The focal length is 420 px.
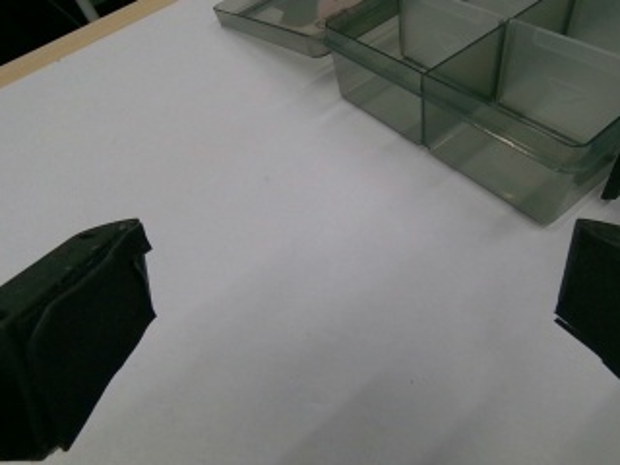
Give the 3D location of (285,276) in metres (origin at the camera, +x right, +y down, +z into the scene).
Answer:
(-0.009, 0.017, 0.169)

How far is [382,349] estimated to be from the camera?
0.143 m

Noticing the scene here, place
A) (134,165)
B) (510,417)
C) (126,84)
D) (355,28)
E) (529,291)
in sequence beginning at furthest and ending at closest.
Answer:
(126,84), (134,165), (355,28), (529,291), (510,417)

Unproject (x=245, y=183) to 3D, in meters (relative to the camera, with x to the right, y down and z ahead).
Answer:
(-0.031, -0.024, 0.205)

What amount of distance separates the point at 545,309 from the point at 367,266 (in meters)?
0.064

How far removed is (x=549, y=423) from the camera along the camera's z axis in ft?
0.391

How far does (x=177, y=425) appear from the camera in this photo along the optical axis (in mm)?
142

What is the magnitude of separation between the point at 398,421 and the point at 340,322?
3.9cm

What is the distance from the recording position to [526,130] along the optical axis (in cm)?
13.2

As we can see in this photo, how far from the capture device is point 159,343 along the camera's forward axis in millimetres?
162

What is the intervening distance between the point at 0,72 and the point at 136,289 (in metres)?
0.409

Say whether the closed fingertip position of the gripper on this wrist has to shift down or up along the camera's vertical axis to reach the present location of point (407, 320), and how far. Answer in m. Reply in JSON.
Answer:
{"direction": "down", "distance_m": 0.029}

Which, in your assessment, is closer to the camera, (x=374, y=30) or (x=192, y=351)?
(x=192, y=351)

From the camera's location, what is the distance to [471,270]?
0.503 ft

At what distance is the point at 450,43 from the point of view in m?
0.203

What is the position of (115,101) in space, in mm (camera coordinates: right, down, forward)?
(-124, -84, 273)

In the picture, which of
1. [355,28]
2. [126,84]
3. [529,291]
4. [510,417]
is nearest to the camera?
[510,417]

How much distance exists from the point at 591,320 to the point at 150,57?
12.19 inches

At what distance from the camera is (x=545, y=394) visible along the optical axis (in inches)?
4.87

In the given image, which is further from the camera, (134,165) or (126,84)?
(126,84)

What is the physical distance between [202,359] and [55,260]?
9.2cm

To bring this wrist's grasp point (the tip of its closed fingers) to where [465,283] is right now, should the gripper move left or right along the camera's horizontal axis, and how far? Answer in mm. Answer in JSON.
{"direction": "right", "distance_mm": 43}

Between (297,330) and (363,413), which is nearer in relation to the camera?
(363,413)

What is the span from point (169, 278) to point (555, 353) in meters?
0.147

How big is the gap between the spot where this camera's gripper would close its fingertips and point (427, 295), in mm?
54

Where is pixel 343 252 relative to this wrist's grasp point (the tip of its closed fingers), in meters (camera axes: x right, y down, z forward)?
(0.000, 0.006, 0.059)

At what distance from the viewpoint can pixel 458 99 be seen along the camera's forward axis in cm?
14.9
